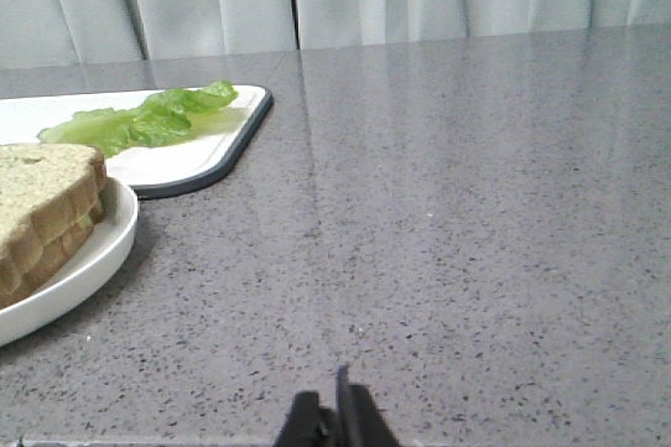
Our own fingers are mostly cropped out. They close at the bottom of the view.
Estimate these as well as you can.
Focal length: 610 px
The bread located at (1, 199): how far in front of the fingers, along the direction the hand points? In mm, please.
~191 mm
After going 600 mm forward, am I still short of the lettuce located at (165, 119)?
nope
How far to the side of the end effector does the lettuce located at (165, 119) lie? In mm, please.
122 mm to the left
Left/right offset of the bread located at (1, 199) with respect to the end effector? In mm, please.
159 mm to the left
